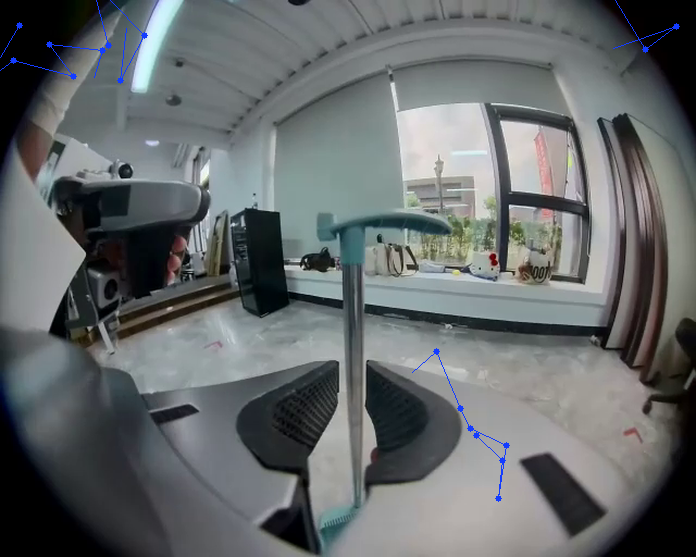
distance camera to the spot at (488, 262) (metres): 1.12
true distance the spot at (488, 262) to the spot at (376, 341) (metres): 1.11
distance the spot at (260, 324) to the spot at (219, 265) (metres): 2.13
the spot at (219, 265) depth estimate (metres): 2.63
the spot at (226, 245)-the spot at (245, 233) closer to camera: spot at (245, 233)
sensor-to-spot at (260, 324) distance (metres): 1.41
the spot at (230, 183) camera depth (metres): 2.42
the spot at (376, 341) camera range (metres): 1.12
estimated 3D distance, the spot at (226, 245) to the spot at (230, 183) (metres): 1.18
